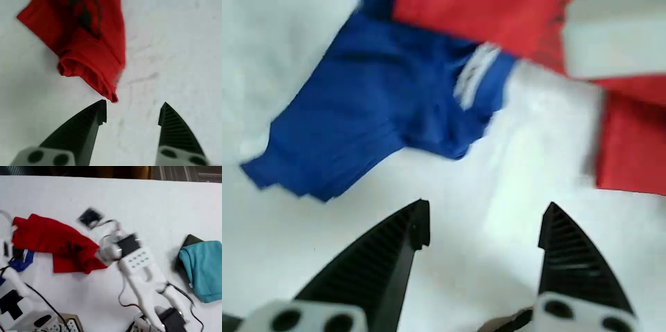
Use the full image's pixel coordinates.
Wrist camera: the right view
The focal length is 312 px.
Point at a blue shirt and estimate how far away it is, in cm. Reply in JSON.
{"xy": [368, 111], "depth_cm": 18.4}
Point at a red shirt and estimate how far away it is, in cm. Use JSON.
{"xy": [631, 138], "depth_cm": 20.0}
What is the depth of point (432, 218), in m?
0.23
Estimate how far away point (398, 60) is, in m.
0.17
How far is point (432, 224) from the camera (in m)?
0.23
